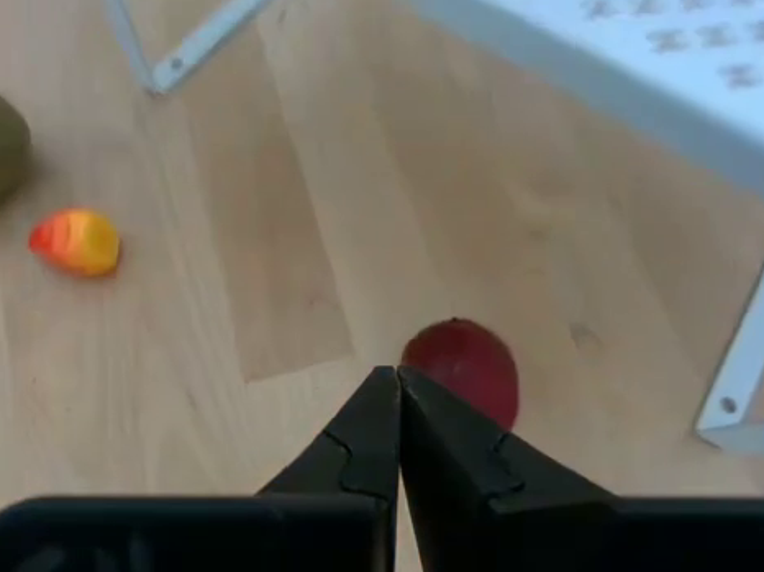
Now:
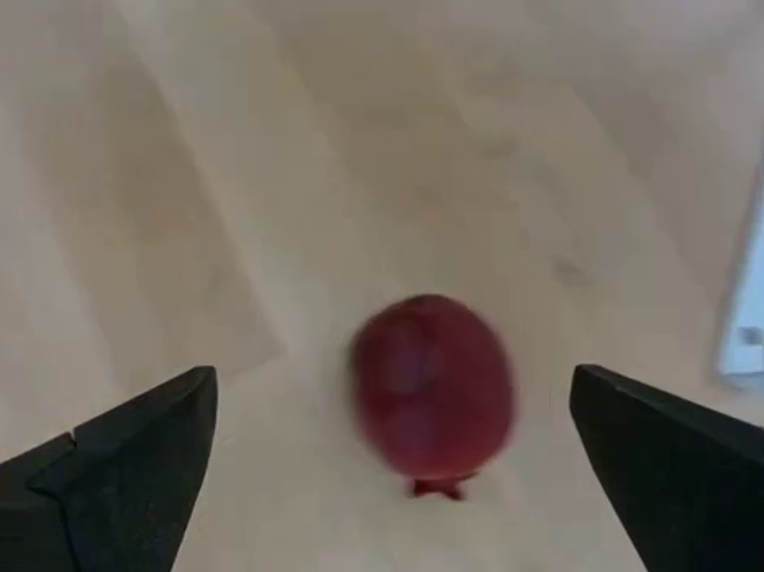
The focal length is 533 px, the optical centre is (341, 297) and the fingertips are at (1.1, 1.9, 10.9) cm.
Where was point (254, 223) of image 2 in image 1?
[349, 255]
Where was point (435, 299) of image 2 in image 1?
[470, 322]
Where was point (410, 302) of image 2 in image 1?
[452, 321]
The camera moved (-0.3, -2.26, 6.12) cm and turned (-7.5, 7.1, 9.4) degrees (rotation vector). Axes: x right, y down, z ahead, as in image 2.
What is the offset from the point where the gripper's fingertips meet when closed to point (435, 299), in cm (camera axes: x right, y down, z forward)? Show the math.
Match in image 1: (470, 322)
Lens distortion: small
Without the rotation = (470, 322) rotated by (7.5, -7.1, -9.4) degrees = (399, 237)
Shift in y = 237 - 299 = -62 px
Pixels from centre = 237 - 297 = -60 px
Depth = (focal length * move down - pixels from centre * move ahead) / shift = (533 * (-2.26) - (-60) * 6.12) / (-62) = (-1204.58 - (-367.2)) / (-62) = -837.38 / (-62) = 13.5 cm
Right of the camera = (x - centre x) * depth / focal length = (435 - 341) * 13.5 / 533 = 2.4 cm
Down from the camera = (y - centre y) * depth / focal length = (299 - 297) * 13.5 / 533 = 0.1 cm
From the fingertips = (right, down, depth) - fingertips = (2.4, 0.1, 13.5) - (1.1, 1.9, 10.9) = (1.3, -1.8, 2.6) cm
Would closing now pinch that exact spot? no
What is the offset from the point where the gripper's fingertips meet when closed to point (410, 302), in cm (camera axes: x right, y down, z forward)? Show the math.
Match in image 1: (452, 321)
Lens distortion: small
Without the rotation = (452, 321) rotated by (7.5, -7.1, -9.4) degrees = (382, 239)
Shift in y = 239 - 302 = -63 px
Pixels from centre = 239 - 297 = -58 px
Depth = (focal length * move down - pixels from centre * move ahead) / shift = (533 * (-2.26) - (-58) * 6.12) / (-63) = (-1204.58 - (-354.96)) / (-63) = -849.62 / (-63) = 13.5 cm
Right of the camera = (x - centre x) * depth / focal length = (410 - 341) * 13.5 / 533 = 1.7 cm
Down from the camera = (y - centre y) * depth / focal length = (302 - 297) * 13.5 / 533 = 0.1 cm
From the fingertips = (right, down, depth) - fingertips = (1.7, 0.1, 13.5) - (1.1, 1.9, 10.9) = (0.6, -1.8, 2.6) cm
Would closing now pinch that exact spot? no
